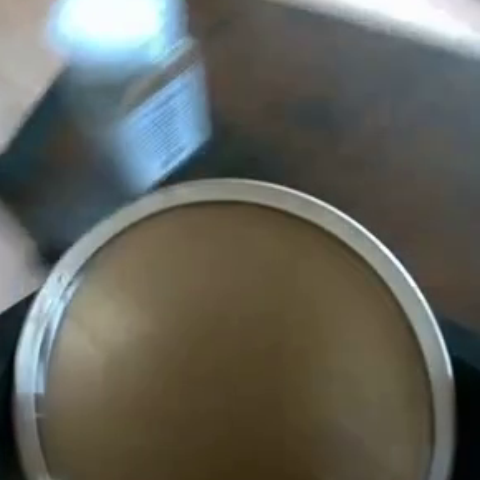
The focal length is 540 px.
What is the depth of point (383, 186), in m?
0.275
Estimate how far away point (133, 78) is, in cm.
21.3
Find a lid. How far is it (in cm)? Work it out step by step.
Location: (235, 384)
Opposite edges: (19, 345), (442, 345)
Size in the image = 442 - 19 = 423 px
Real size: about 5.8 cm
Depth = focal length * real size / size in the image = 540 * 5.8 / 423 = 7.4 cm
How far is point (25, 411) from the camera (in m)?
0.074
